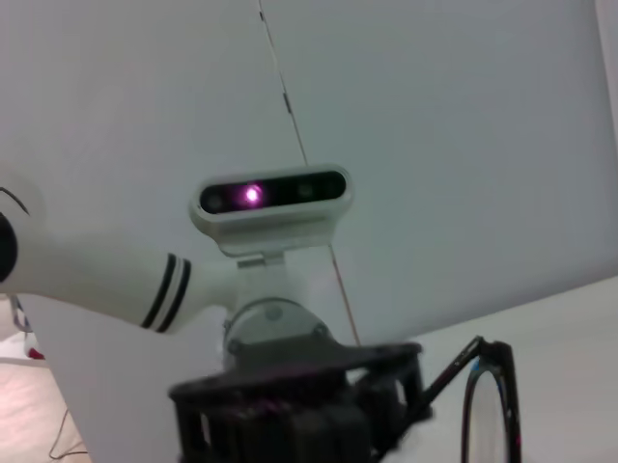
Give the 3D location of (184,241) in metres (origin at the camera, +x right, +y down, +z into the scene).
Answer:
(-0.159, 0.011, 0.710)

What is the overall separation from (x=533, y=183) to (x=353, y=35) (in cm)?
30.1

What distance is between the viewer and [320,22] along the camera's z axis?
66.8cm

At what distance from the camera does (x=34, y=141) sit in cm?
65.6

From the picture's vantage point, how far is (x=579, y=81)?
733mm

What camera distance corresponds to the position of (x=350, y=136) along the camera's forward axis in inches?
27.89

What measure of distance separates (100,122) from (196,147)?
0.351 feet

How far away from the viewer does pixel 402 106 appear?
70.8cm

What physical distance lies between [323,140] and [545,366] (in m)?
0.35

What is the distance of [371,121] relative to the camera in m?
0.71

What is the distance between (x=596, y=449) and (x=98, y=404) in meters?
0.57

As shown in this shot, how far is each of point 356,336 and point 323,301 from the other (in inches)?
2.75

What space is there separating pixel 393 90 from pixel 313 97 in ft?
0.32

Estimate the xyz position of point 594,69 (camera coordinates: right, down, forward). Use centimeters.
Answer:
(34.5, -20.2, 73.2)

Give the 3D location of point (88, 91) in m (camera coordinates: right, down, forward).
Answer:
(-0.250, -0.157, 0.651)

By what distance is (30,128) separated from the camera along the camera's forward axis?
65.2cm

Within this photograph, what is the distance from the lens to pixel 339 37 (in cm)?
67.5

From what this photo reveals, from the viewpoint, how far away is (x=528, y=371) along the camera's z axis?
0.63m
